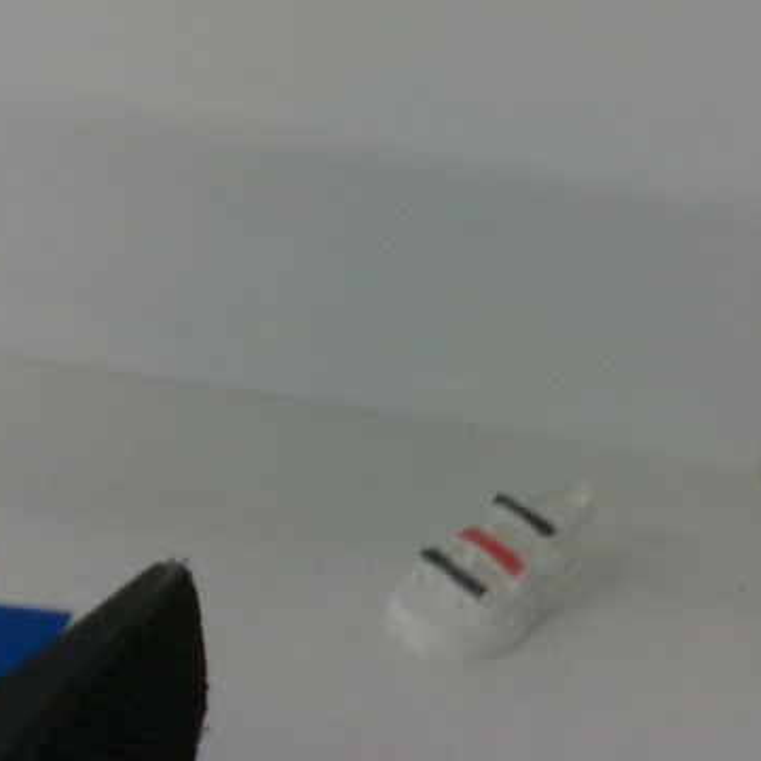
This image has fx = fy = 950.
Is the gripper more to the left than the shoe at <491, 569> is? Reply YES or NO. YES.
Going 8 in along the direction the fingers point: short of the shoe at <491, 569> still? Reply YES or NO. YES.
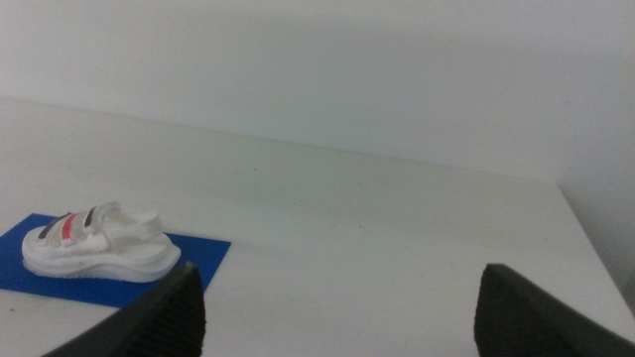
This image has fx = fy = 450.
Is the gripper more to the left than the shoe at <99, 243> is? Reply YES or NO. NO.
Going 10 in along the direction the fingers point: short of the shoe at <99, 243> still? Reply YES or NO. NO.
